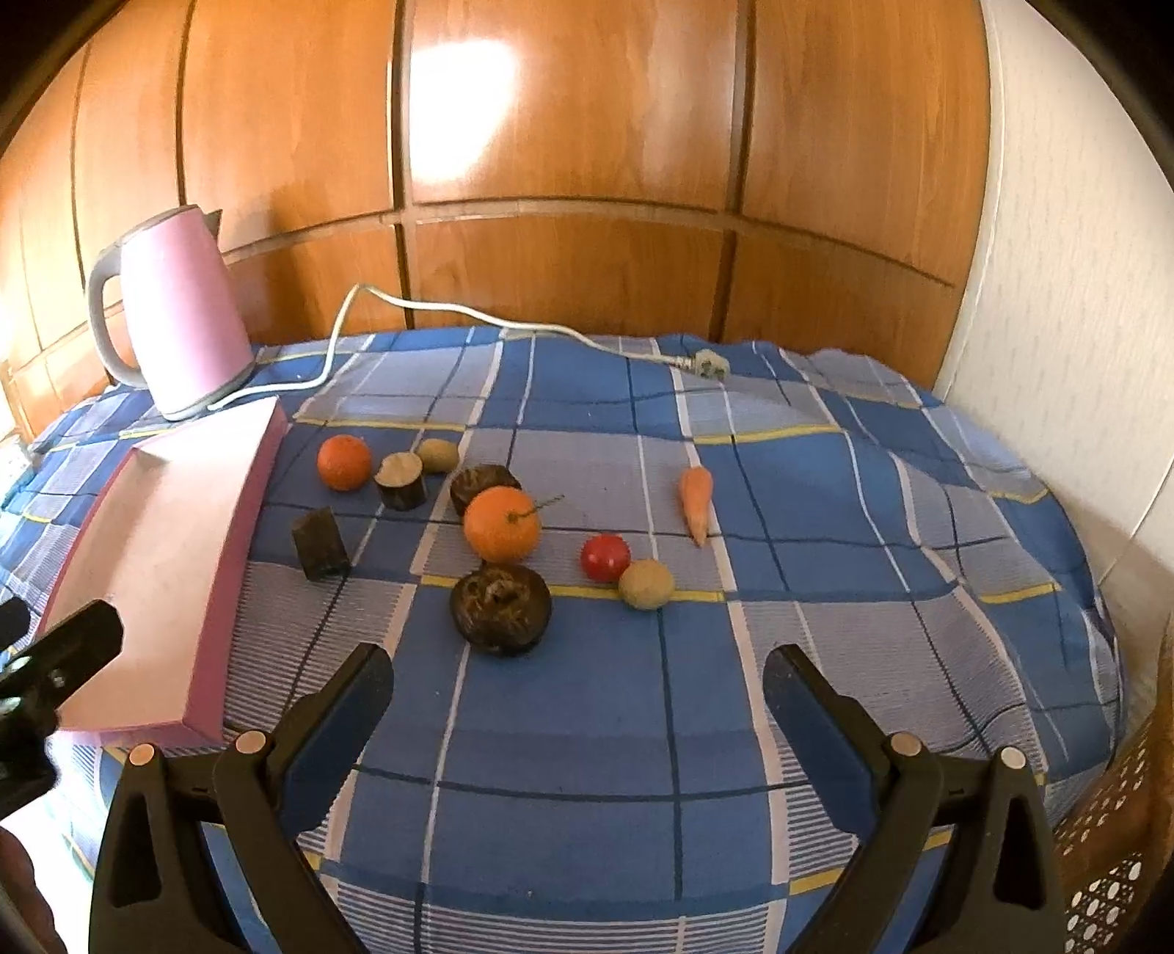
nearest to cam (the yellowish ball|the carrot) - the yellowish ball
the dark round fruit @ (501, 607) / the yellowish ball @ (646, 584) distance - 7 cm
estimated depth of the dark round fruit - 19 cm
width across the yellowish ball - 3 cm
